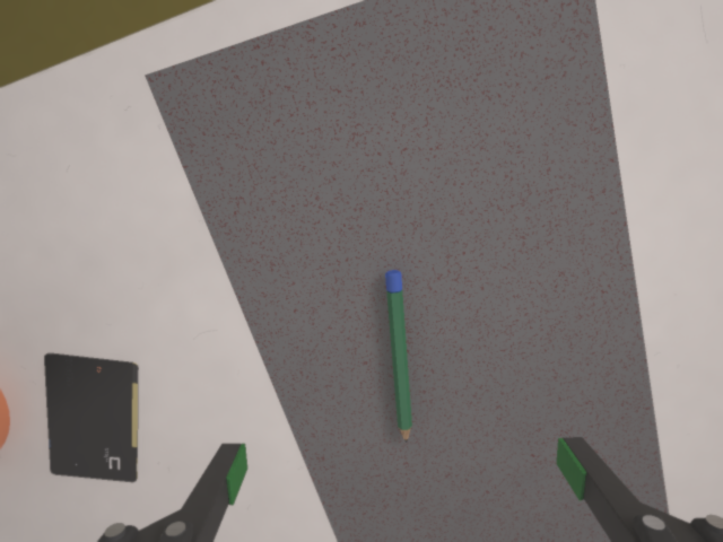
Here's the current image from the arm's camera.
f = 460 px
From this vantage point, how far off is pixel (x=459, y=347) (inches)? About 10.9 inches.
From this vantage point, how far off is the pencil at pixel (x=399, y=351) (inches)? About 10.5 inches.
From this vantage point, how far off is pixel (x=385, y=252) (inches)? About 10.2 inches.
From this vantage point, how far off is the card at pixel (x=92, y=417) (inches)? About 11.1 inches.
